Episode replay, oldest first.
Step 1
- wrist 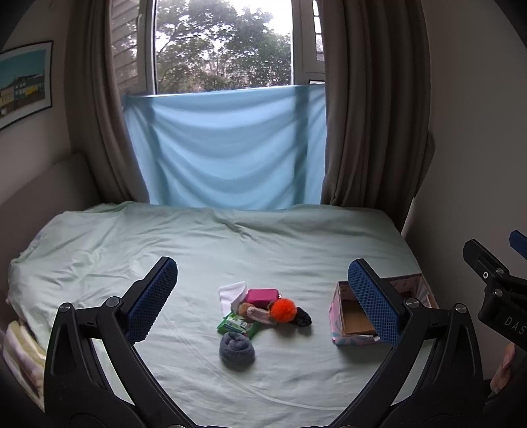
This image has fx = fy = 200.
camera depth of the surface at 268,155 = 107.0 cm
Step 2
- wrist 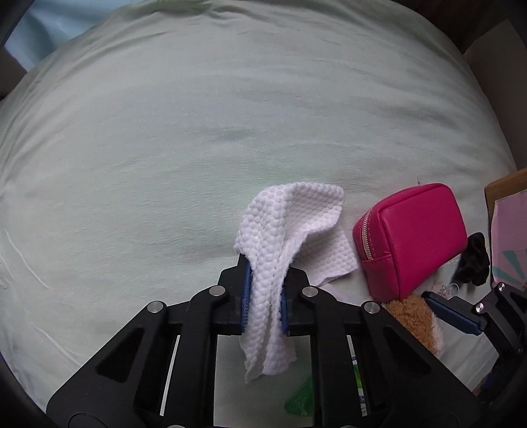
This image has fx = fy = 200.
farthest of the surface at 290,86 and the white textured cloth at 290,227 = the surface at 290,86
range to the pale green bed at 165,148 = 11.4 cm
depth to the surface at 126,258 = 9.8 cm
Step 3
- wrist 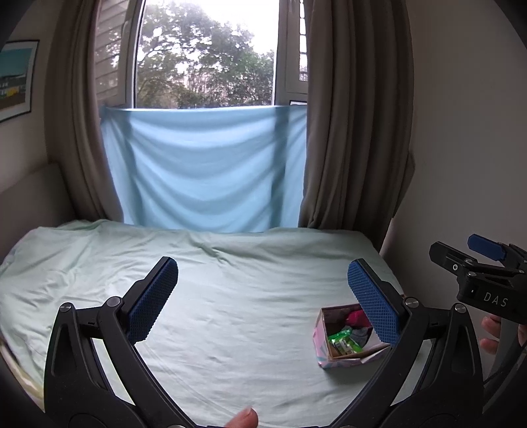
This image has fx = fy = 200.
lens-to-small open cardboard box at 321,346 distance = 42.2 cm
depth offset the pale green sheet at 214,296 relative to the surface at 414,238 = -10.6 cm
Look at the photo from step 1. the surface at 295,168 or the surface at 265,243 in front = the surface at 265,243
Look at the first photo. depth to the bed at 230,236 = 83.3 cm
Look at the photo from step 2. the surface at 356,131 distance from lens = 13.0 cm
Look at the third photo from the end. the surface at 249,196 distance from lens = 119.9 cm
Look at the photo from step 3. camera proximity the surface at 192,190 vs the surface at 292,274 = the surface at 292,274
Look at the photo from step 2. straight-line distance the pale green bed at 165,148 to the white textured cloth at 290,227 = 9.1 cm
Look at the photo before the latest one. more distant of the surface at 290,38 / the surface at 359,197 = the surface at 290,38
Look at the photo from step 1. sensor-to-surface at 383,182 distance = 90.7 cm
